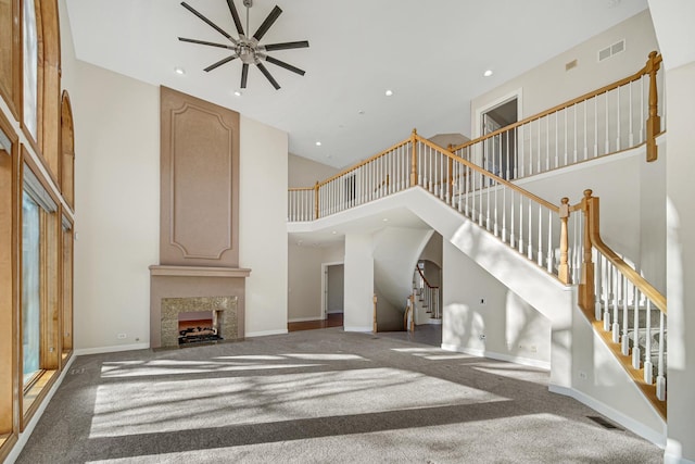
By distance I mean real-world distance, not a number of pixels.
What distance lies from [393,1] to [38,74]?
14.6 feet

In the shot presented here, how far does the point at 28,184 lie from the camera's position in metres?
3.22

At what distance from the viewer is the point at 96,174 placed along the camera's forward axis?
21.1ft

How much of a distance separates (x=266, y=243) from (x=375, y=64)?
4.64 m

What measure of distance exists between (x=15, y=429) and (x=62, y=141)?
4.39 metres

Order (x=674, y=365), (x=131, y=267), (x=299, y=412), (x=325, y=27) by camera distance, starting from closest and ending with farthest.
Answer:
(x=674, y=365) → (x=299, y=412) → (x=325, y=27) → (x=131, y=267)

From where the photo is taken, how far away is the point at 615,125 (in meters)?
5.09

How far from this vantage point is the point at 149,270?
6.83 meters

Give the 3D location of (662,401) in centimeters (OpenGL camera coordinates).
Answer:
(240, -129, -274)

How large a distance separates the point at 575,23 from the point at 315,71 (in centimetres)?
415

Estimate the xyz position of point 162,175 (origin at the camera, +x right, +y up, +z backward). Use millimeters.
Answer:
(-3668, 1119, -7129)

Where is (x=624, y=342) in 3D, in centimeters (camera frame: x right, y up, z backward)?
(242, -97, -314)

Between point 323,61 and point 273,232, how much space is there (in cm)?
412

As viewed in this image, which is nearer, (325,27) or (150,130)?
(325,27)

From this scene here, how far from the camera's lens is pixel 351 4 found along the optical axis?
16.3 feet

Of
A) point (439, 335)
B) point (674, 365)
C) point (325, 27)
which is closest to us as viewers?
point (674, 365)

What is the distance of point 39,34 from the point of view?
421 centimetres

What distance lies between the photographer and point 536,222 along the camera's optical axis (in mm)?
5336

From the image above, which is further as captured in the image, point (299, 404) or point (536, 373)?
point (536, 373)

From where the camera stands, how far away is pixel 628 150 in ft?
14.8

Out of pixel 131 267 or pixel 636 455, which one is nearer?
pixel 636 455

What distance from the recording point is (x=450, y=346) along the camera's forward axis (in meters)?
6.61

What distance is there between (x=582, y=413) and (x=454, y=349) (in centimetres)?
322
